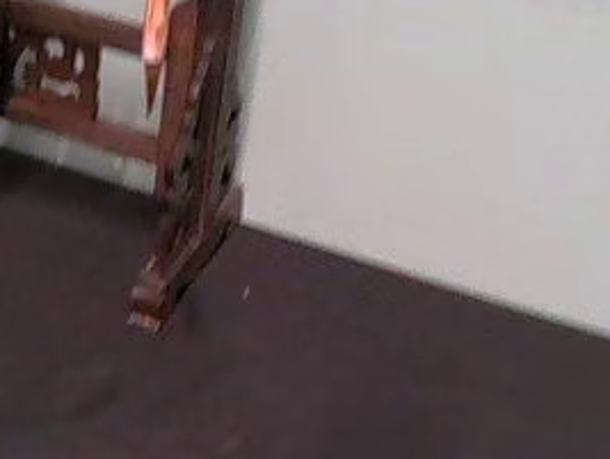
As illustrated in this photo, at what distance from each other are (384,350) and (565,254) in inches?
3.69

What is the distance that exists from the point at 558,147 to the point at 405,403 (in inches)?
4.94

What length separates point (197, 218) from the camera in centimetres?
38.3

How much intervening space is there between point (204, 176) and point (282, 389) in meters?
0.094

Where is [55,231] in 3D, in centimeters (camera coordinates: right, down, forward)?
(-11.7, 0.1, 41.6)

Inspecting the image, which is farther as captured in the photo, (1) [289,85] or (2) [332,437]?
(1) [289,85]

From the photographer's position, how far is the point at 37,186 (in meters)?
0.447

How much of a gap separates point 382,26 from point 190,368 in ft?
0.535

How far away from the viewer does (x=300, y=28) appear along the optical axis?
39.8 centimetres

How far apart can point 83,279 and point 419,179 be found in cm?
15.6

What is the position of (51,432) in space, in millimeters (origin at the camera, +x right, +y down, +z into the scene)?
(-89, 72, 307)

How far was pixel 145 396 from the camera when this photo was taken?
33.1 cm

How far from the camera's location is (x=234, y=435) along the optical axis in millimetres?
321

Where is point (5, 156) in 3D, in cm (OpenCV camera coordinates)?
(-15.7, -3.8, 46.7)

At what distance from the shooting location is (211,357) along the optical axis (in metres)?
0.356

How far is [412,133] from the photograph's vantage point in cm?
40.3

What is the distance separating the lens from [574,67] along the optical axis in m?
0.369

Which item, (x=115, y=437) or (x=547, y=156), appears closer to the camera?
(x=115, y=437)

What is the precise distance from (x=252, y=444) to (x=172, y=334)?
2.65 inches

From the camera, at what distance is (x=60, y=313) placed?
36.5cm
